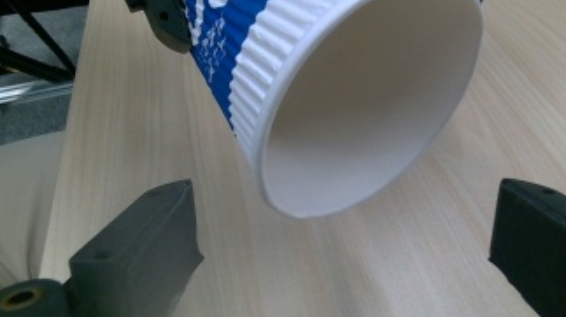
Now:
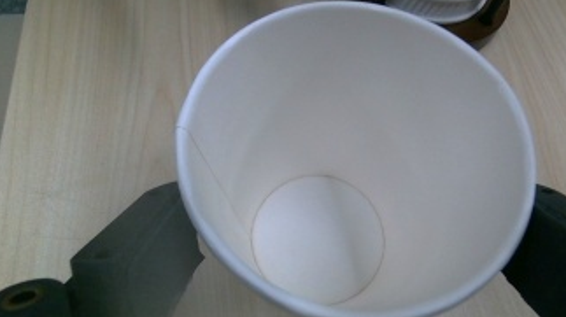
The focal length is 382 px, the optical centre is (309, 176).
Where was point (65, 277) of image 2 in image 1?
out of view
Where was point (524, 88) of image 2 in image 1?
[495, 134]
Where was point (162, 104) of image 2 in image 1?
hidden
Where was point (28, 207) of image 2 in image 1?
hidden
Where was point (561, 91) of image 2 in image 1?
[529, 133]
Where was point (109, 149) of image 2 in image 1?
hidden
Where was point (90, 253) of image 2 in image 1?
on the gripper
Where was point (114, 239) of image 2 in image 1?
on the gripper
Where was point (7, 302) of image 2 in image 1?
on the gripper
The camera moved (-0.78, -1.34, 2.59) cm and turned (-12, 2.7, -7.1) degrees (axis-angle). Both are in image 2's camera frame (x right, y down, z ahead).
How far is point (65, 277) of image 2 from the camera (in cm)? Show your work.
Same point in image 1: out of view, so can't triangulate
Depth ≈ 15.0 cm
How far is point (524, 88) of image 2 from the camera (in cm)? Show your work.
Same point in image 1: (495, 134)
Lens distortion: small
With the camera's turn undone = (495, 134) rotated by (12, -2.7, 7.1) degrees = (489, 75)
Shift in x = 489 − 524 = -35 px
Pixels from centre = 489 − 309 = 180 px
Depth = (focal length × move right − pixels from centre × move ahead) / shift = (382 × (-0.78) − 180 × 2.59) / (-35) = (-297.96 − 466.2) / (-35) = -764.16 / (-35) = 21.8 cm
